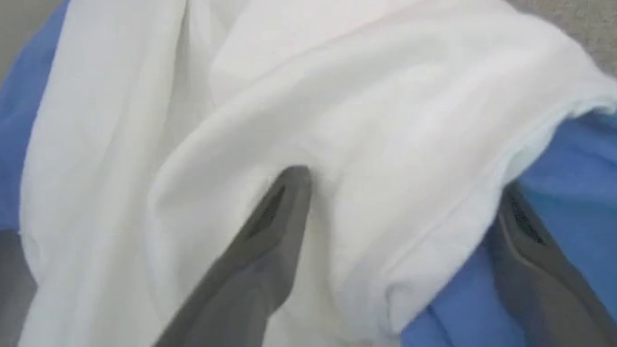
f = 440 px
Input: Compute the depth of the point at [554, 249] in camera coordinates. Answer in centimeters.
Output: About 7.9cm
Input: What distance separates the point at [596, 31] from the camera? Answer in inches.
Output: About 4.7in
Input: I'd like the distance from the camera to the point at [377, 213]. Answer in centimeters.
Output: About 10.0cm
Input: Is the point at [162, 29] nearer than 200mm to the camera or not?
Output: Yes
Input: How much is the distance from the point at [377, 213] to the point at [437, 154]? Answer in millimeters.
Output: About 19mm
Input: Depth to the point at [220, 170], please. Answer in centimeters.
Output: About 12.4cm
